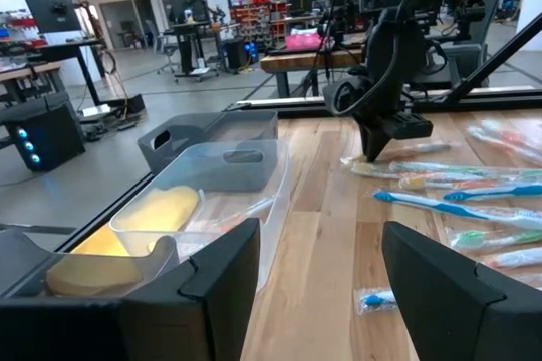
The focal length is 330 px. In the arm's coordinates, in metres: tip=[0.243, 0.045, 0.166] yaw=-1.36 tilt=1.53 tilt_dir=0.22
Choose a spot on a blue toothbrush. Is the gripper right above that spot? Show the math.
Blue toothbrush: at (525, 219)
Where the gripper would land: below the image
Offset right in the image ≈ 0.212 m
Offset up in the image ≈ 0.199 m
Image right, in the arm's axes = (cos(yaw), sin(yaw)) = (cos(-1.36), sin(-1.36)) = (0.209, -0.978)
Image up, in the arm's axes = (-sin(yaw), cos(yaw)) = (0.978, 0.209)
Move = offset right × image right + offset up × image up = 0.212 × (0.209, -0.978) + 0.199 × (0.978, 0.209) = (0.239, -0.166) m
Goal = tip + move = (0.243, 0.045) + (0.239, -0.166) = (0.482, -0.121) m
Length of the move = √(0.239² + (-0.166)²) = 0.291 m
Lined up (within 0.02 m)? 0.291 ≥ 0.02, so no
